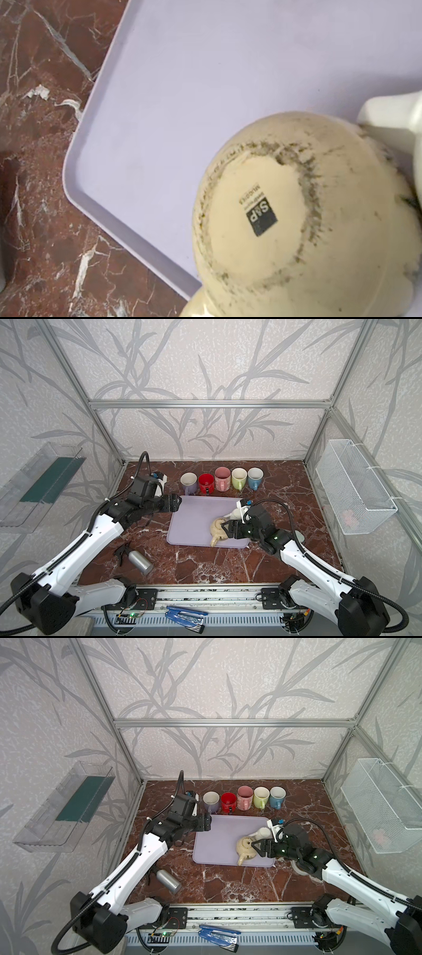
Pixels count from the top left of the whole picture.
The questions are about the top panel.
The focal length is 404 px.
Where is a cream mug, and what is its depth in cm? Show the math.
Position in the image: (292, 223)
Edges: (191, 227), (421, 264)
Size in pixels = sqrt((421 - 191)**2 + (264 - 227)**2) = 233 px
Physical size ~ 9.0 cm
Depth = focal length * physical size / size in pixels = 404 * 9.0 / 233 = 15.6 cm
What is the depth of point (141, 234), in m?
0.307
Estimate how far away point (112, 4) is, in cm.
42.1
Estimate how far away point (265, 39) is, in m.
0.288
